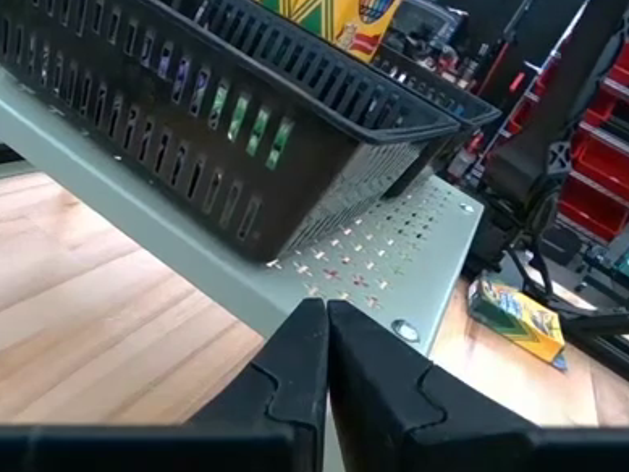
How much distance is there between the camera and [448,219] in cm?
29.0

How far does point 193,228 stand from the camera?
6.26 inches

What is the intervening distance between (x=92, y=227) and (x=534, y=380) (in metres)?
0.427

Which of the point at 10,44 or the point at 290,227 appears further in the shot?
the point at 10,44

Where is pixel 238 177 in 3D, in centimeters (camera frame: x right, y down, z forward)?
(-2.2, -1.7, 14.8)

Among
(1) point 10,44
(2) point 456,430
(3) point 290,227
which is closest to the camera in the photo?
(2) point 456,430

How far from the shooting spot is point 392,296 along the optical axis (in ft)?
0.605

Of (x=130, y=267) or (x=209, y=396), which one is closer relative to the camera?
(x=209, y=396)

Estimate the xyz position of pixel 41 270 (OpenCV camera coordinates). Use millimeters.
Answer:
(-179, 23, 330)

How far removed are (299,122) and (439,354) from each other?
0.385 meters

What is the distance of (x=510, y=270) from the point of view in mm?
687

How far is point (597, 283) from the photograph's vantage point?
3.692m

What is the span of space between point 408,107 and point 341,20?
0.216 feet

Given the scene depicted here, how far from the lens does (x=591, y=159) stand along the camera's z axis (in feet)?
12.319

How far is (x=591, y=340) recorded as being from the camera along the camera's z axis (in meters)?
0.630

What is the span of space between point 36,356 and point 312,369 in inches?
10.06

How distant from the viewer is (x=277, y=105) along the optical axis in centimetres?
13.4

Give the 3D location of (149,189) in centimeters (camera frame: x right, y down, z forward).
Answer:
(-5.3, -1.5, 16.6)

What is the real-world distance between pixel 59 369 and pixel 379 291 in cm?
19.2

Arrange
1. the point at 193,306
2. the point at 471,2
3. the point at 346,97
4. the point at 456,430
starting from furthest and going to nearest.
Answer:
the point at 471,2 > the point at 193,306 > the point at 346,97 > the point at 456,430

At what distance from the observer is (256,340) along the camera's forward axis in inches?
14.73

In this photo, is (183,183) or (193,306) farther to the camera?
(193,306)

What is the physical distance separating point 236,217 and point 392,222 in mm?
110
